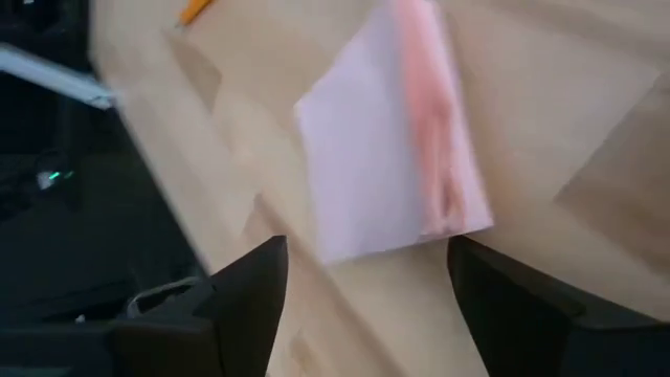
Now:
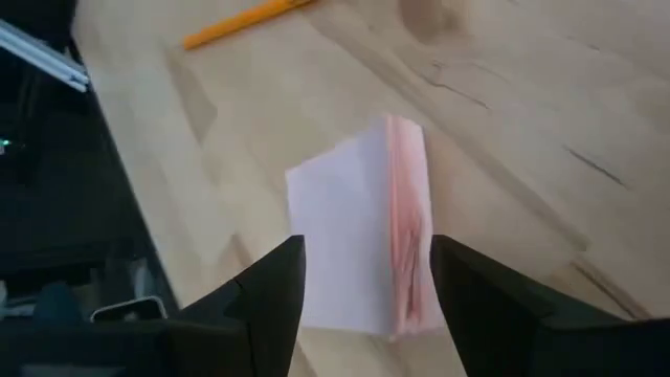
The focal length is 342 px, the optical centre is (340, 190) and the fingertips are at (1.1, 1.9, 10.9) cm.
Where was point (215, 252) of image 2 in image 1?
[242, 218]
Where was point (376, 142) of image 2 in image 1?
[386, 31]
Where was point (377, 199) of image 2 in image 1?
[399, 98]
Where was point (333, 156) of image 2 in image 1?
[343, 68]
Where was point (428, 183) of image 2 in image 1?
[455, 64]
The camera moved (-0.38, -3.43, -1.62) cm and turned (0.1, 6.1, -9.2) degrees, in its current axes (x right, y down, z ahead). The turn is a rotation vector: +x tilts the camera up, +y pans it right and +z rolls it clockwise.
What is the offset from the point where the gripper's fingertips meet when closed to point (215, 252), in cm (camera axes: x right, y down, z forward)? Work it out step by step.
Match in image 1: (242, 218)
Lens distortion: small
Corrected for the turn = (242, 218) rotated by (-0.1, -6.1, 9.2) degrees = (198, 200)
Shift in y = 200 - 252 = -52 px
Pixels from centre = 200 - 190 = 10 px
Depth = (focal length · move down - pixels from centre · move ahead) / shift = (342 · (-3.43) - 10 · (-1.62)) / (-52) = (-1173.06 - (-16.2)) / (-52) = -1156.86 / (-52) = 22.2 cm
Right of the camera = (x - centre x) · depth / focal length = (215 - 340) · 22.2 / 342 = -8.1 cm
Down from the camera = (y - centre y) · depth / focal length = (252 - 190) · 22.2 / 342 = 4.0 cm
From the fingertips = (right, down, depth) - fingertips = (-8.1, 4.0, 22.2) - (1.1, 1.9, 10.9) = (-9.2, 2.1, 11.3) cm
Between the fingers? no
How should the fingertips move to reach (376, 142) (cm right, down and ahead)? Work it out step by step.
Match in image 1: (386, 31)
Lens distortion: small
Corrected for the turn = (386, 31) rotated by (-0.1, -6.1, 9.2) degrees = (374, 40)
Shift in y = 40 - 142 = -102 px
Pixels from centre = 40 - 190 = -150 px
Depth = (focal length · move down - pixels from centre · move ahead) / shift = (342 · (-3.43) - (-150) · (-1.62)) / (-102) = (-1173.06 - 243) / (-102) = -1416.06 / (-102) = 13.9 cm
Right of the camera = (x - centre x) · depth / focal length = (376 - 340) · 13.9 / 342 = 1.5 cm
Down from the camera = (y - centre y) · depth / focal length = (142 - 190) · 13.9 / 342 = -2.0 cm
From the fingertips = (right, down, depth) - fingertips = (1.5, -2.0, 13.9) - (1.1, 1.9, 10.9) = (0.4, -3.9, 3.0) cm
Between the fingers? no
